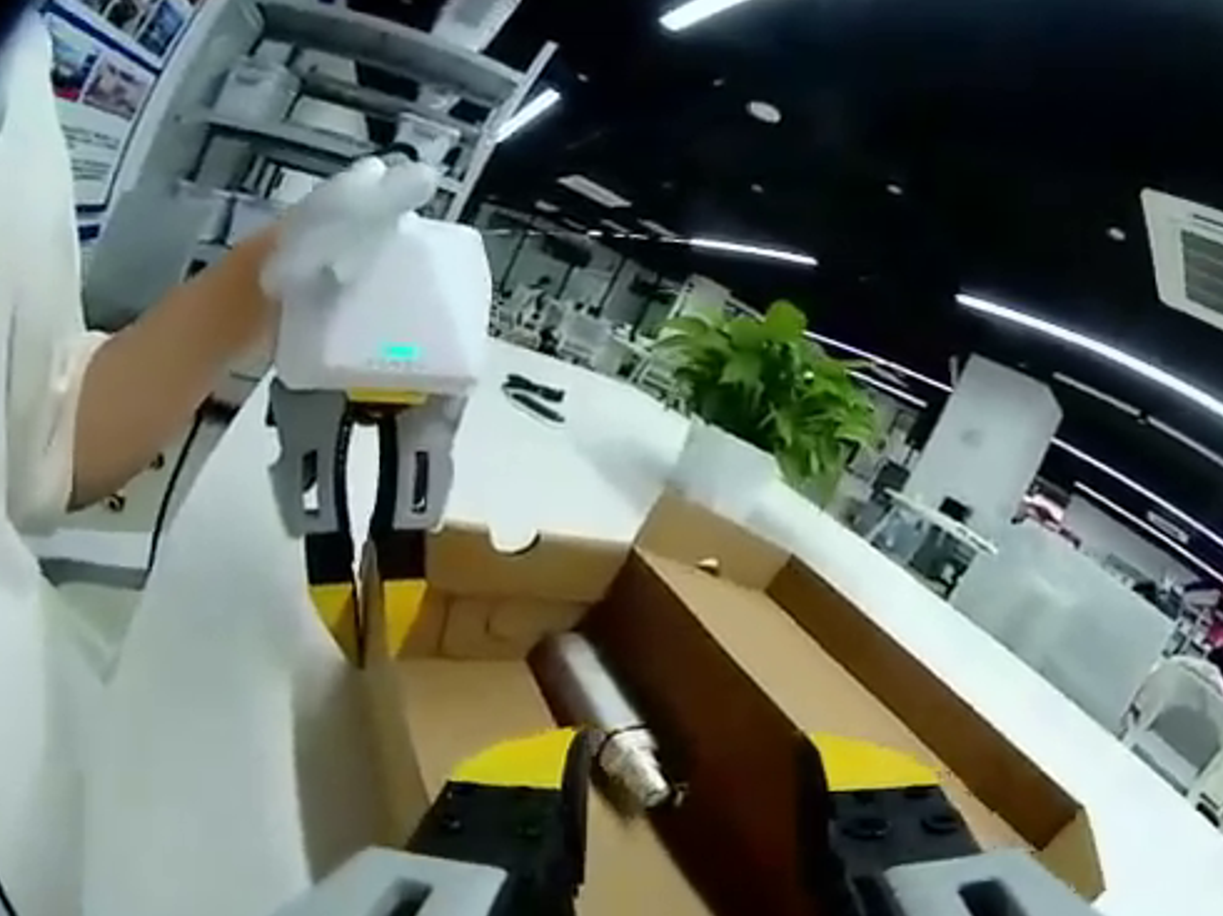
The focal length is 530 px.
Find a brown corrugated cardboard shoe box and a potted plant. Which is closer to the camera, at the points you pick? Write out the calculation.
Brown corrugated cardboard shoe box: pixel (740, 652), depth ≈ 25.1 cm
Potted plant: pixel (777, 405), depth ≈ 70.0 cm
Comparison: 25.1 < 70.0
Answer: brown corrugated cardboard shoe box
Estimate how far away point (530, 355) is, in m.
1.526
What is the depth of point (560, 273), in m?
5.109
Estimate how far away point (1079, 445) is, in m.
4.127
